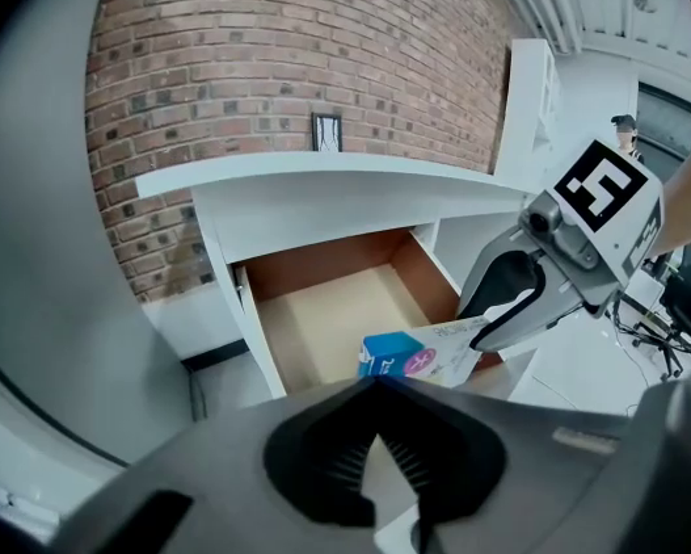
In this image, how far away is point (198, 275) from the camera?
65.1 cm

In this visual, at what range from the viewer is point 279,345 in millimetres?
291

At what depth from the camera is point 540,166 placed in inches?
49.18

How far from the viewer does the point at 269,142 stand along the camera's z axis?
56.8 cm

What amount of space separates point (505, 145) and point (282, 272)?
5.779 feet

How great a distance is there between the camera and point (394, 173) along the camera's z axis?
0.22m

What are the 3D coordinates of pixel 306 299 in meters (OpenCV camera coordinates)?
(-0.068, 0.040, 0.341)

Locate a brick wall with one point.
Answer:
[276, 41]

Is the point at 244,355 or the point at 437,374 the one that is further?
the point at 244,355

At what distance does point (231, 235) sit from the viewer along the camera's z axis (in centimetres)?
17.5

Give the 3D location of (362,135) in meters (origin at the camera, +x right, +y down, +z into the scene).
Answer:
(0.056, -0.569, 0.701)

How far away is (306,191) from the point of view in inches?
7.28

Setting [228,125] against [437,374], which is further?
[228,125]

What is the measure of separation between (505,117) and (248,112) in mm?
1808

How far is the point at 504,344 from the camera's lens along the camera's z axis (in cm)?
13.2

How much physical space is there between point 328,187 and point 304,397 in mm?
183

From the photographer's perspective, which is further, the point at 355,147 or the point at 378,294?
the point at 355,147

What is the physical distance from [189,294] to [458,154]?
5.104 feet
